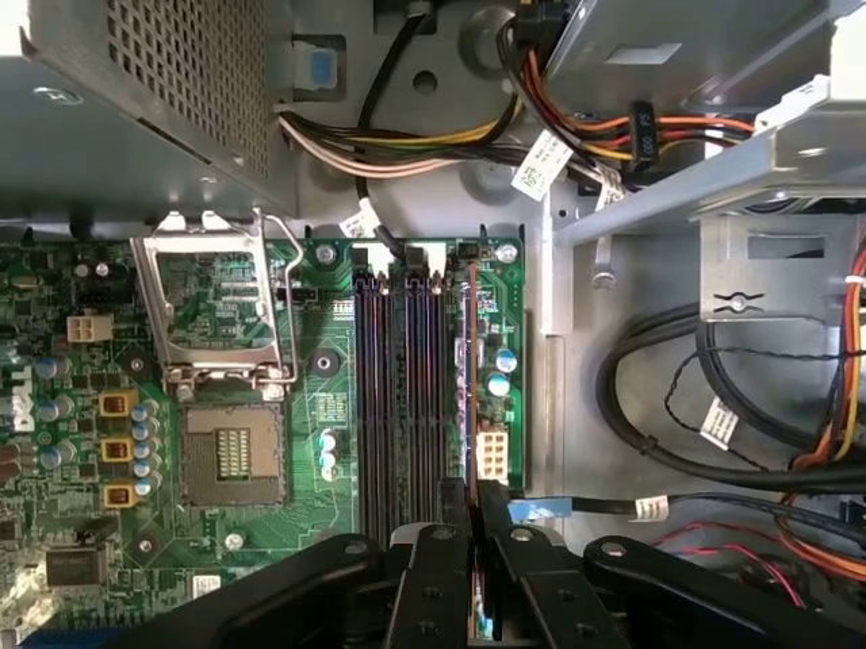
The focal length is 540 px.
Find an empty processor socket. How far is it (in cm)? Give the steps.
Position in the image: (232, 453)
Edge pixels: (181, 456), (281, 454)
Size in the image = √((281 − 181)² + (456 − 454)²) = 100 px
True size ≈ 4.0 cm
Depth = focal length × true size ÷ size in the image = 540 × 4.0 ÷ 100 = 21.6 cm
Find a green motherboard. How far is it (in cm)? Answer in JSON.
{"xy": [81, 459], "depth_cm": 21.6}
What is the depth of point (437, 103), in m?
0.218
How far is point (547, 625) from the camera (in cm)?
7.8
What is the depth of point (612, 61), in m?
0.159
